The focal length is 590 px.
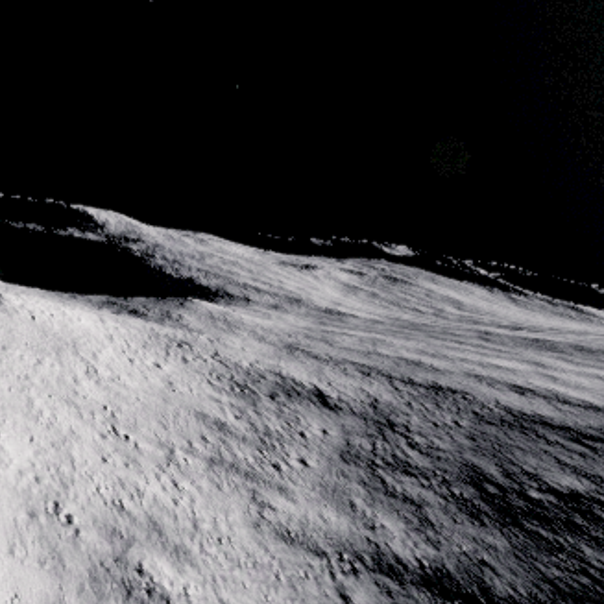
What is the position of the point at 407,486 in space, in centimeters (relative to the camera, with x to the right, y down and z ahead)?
(907, 1523, 5292)

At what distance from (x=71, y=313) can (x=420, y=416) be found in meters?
40.7

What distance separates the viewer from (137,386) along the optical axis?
5623 cm

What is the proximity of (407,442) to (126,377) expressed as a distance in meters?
28.1

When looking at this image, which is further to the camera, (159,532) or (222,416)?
(222,416)

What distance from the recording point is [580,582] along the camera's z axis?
43384mm

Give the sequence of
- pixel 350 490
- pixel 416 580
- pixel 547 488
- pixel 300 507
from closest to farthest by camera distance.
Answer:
1. pixel 416 580
2. pixel 300 507
3. pixel 350 490
4. pixel 547 488

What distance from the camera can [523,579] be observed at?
43.3 metres

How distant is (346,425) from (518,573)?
23121 mm

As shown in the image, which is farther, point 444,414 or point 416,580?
point 444,414

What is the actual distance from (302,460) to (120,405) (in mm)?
15771

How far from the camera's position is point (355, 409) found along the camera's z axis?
227ft

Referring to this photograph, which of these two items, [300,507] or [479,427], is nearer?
[300,507]

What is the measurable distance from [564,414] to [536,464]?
68.8ft

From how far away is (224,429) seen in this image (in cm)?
5484

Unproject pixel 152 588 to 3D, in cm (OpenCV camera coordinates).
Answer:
(-746, 1418, 3334)

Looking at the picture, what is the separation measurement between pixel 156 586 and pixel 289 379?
1637 inches

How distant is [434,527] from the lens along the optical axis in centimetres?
4768

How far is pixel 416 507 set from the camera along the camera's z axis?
50.0m

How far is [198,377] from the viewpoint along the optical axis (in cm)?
6548

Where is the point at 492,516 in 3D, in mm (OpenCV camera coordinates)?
(15500, 16895, 50484)

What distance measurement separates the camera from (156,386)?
5818 centimetres

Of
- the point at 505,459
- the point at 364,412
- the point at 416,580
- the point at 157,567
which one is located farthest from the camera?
the point at 364,412
